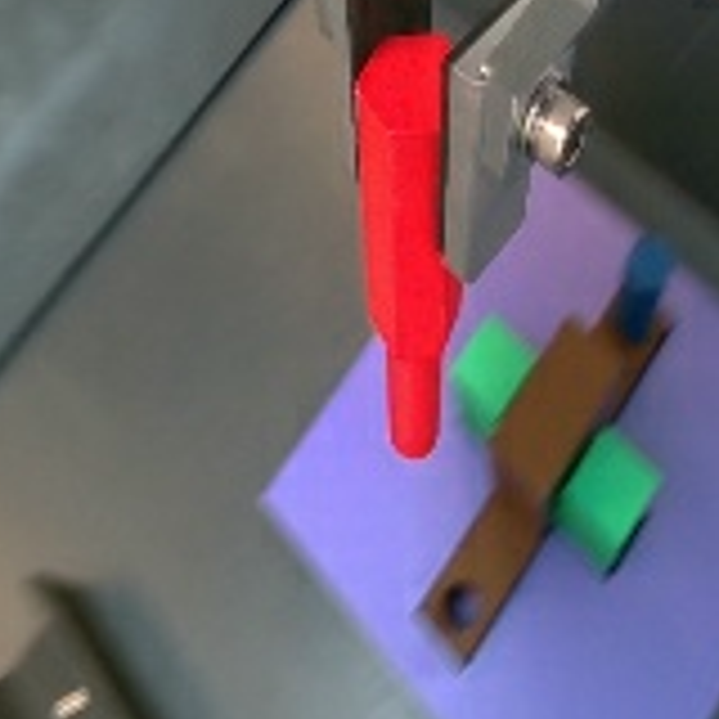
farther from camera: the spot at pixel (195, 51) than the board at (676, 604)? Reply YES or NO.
YES
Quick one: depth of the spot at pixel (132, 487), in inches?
19.1 inches
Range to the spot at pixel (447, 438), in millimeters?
393 millimeters
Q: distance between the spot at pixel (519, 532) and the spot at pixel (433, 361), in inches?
7.8 inches
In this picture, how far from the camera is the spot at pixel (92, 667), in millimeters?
407 millimeters
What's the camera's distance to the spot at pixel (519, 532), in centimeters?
36.0 centimeters
